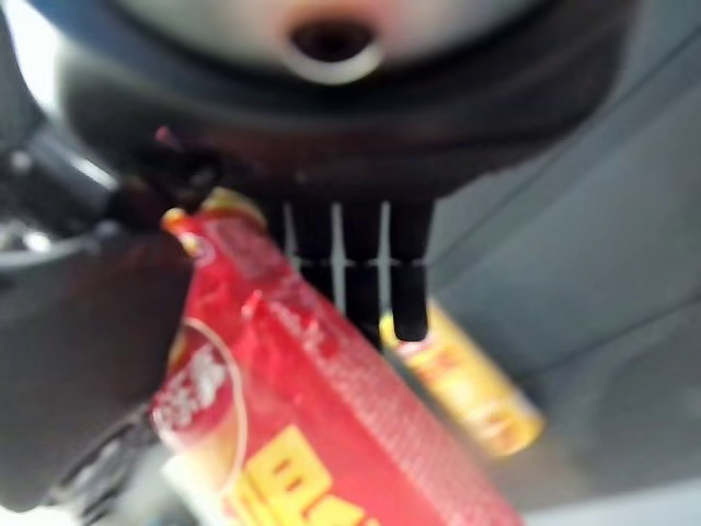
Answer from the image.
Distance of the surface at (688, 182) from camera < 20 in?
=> Yep.
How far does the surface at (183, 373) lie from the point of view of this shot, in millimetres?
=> 77 mm.
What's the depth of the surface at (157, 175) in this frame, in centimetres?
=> 6.0 cm.
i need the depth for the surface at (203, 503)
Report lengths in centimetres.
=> 8.0 cm.
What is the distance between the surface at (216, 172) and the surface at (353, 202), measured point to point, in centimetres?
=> 3.7 cm.
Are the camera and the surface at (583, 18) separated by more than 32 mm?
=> Yep.
